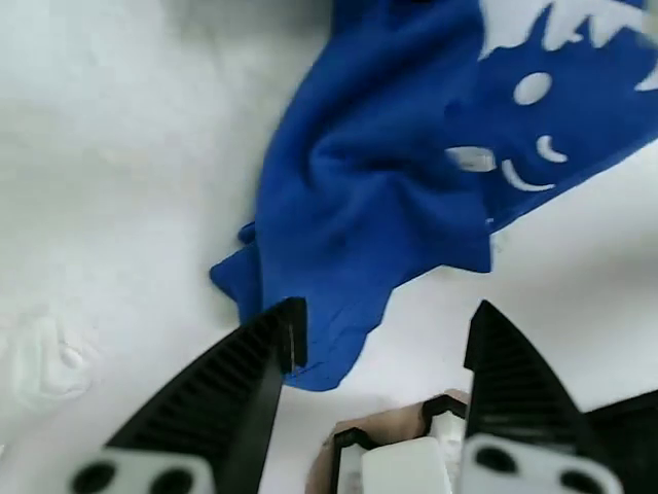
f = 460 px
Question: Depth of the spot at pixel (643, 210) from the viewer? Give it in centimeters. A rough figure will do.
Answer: 20 cm

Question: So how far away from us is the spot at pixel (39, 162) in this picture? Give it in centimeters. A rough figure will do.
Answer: 19 cm

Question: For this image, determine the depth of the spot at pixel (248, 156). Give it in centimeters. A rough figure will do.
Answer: 19 cm

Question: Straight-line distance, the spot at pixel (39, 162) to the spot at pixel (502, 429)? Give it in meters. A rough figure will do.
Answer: 0.19 m

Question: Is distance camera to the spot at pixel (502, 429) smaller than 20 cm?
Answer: yes

